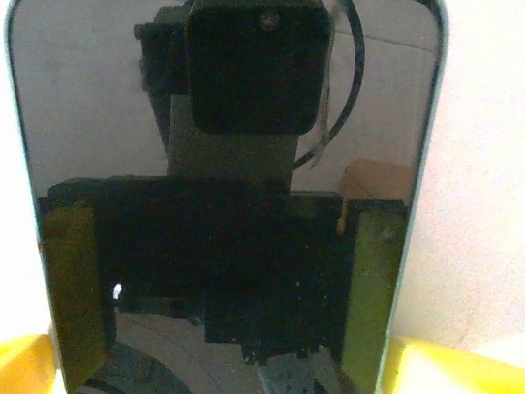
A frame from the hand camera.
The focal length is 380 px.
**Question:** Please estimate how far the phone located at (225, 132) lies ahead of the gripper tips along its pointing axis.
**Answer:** 0.7 cm forward.

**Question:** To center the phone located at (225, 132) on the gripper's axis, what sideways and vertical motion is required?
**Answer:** 0.1 cm right / 5.4 cm up.

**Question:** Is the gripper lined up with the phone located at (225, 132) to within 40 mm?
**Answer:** no

